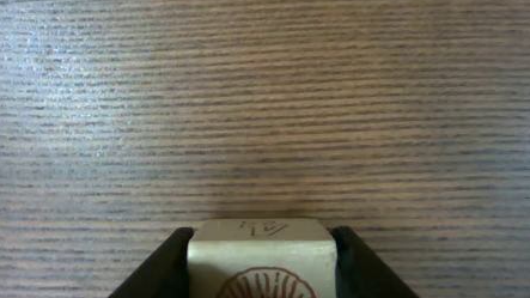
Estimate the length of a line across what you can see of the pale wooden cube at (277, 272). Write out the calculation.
Physical span ≈ 2.8 cm
Opposite edges: (189, 272), (334, 272)
Span in pixels = 334 − 189 = 145 px
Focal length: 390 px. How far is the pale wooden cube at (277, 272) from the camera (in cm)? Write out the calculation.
Depth = focal length × physical span / span in pixels = 390 × 2.8 / 145 = 7.5 cm
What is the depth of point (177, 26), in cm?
10.7
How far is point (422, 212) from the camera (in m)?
0.106
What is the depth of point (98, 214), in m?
0.108
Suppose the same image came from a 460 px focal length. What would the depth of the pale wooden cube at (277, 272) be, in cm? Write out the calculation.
Depth = focal length × physical span / span in pixels = 460 × 2.8 / 145 = 8.9 cm
